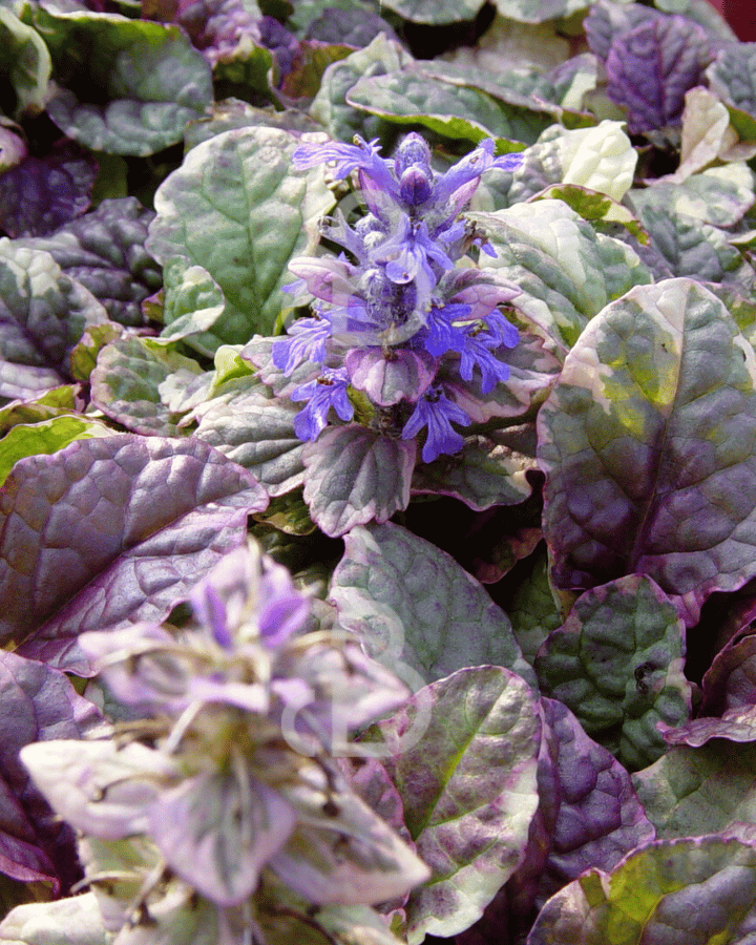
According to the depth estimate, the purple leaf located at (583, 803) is 23.7 cm from the camera.
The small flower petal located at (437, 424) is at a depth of 26.1 cm.
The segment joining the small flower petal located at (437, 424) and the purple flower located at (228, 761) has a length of 10.6 cm.
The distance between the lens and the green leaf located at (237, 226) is 31.9 cm.
